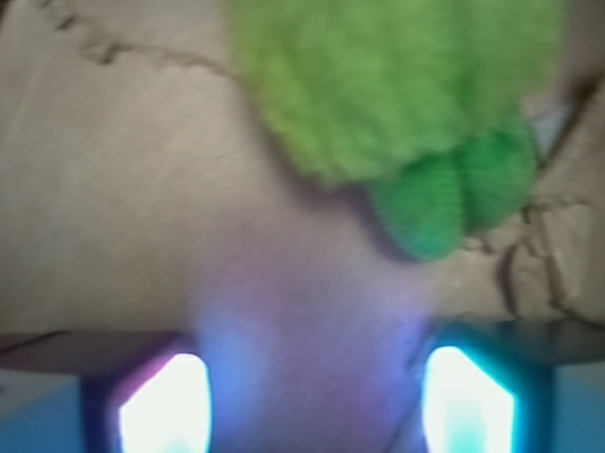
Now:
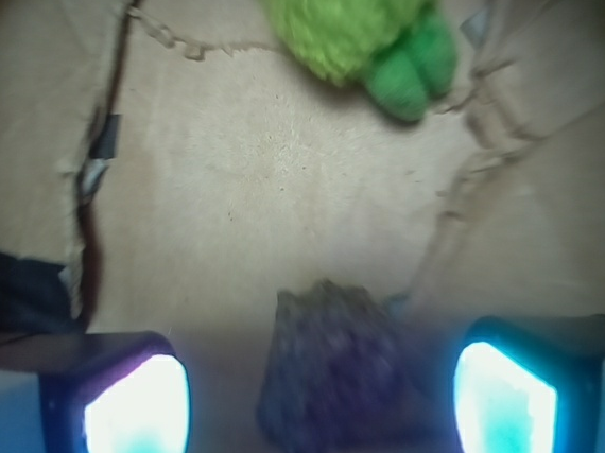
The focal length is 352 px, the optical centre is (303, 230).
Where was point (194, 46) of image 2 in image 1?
[102, 38]
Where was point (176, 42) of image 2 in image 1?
[74, 25]
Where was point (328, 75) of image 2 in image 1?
[315, 174]
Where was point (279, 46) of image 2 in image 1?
[242, 76]
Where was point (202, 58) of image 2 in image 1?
[109, 62]
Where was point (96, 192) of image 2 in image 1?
out of view
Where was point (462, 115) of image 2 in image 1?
[494, 259]
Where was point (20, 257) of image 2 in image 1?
out of view
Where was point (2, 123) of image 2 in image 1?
out of view
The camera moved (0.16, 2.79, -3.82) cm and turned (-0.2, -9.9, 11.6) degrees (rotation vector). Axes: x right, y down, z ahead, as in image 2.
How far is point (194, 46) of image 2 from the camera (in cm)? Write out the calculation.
In image 1: (102, 38)
Lens distortion: too large to triangulate
Depth: about 10.2 cm
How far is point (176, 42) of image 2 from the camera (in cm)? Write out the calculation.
In image 1: (74, 25)
Lens distortion: too large to triangulate
Depth: about 10.4 cm
